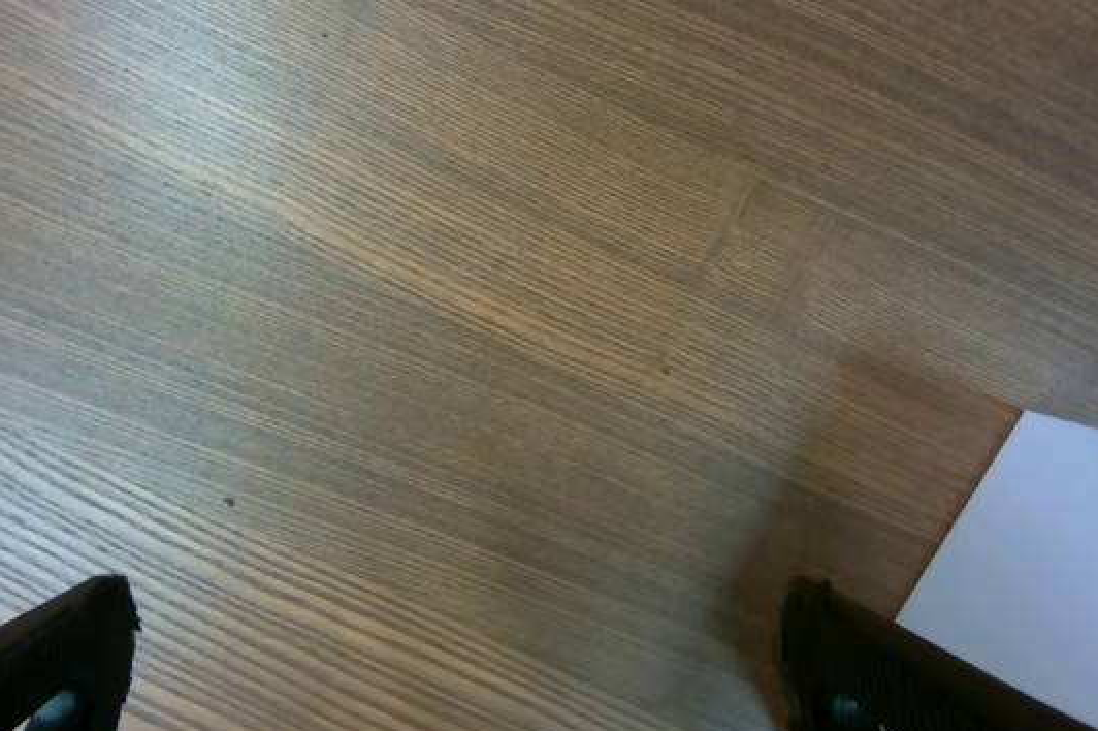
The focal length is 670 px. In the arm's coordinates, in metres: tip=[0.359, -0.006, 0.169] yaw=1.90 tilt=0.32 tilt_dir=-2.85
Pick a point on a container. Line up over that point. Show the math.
Container: at (1037, 579)
Spot straight below the gripper: (453, 394)
Error right in the picture ≈ 0.256 m
Error up in the picture ≈ -0.080 m
Picture right, in the arm's axes = (cos(yaw), sin(yaw)) = (cos(1.90), sin(1.90)) = (-0.323, 0.946)
Picture up, in the arm's axes = (-sin(yaw), cos(yaw)) = (-0.946, -0.323)
Move = error right · picture right + error up · picture up = 0.256 · (-0.323, 0.946) + (-0.080) · (-0.946, -0.323) = (-0.007, 0.268) m
Goal = tip + move = (0.359, -0.006) + (-0.007, 0.268) = (0.352, 0.262) m
Length of the move = √((-0.007)² + 0.268²) = 0.268 m
Lined up already (within 0.02 m)? 0.268 ≥ 0.02, so no
